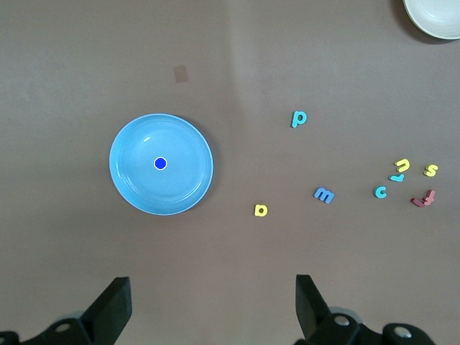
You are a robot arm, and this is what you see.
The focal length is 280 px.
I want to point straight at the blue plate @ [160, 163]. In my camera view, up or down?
up
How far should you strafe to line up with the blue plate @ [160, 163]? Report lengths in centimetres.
left 13.2
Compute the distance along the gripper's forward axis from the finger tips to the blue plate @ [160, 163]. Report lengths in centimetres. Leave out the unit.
39.2
